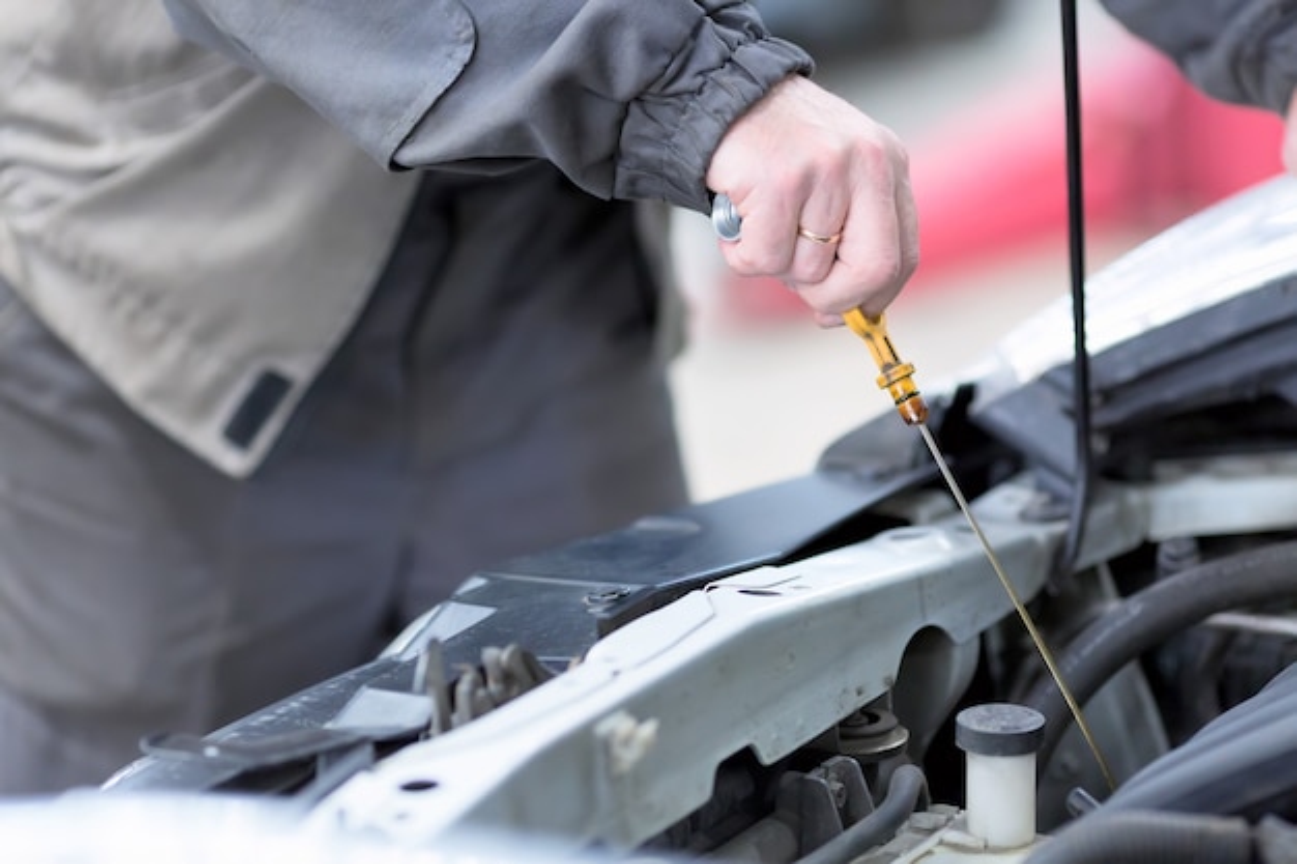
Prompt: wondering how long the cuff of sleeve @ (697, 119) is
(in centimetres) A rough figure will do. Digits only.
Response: 11

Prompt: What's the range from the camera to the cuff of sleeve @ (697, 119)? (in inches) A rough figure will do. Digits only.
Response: 46

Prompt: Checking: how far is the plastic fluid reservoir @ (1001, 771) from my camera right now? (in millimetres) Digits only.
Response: 1090

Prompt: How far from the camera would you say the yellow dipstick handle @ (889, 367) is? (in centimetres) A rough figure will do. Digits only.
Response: 119

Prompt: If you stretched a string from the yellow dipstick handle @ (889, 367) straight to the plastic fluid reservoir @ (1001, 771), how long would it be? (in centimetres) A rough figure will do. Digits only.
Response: 21

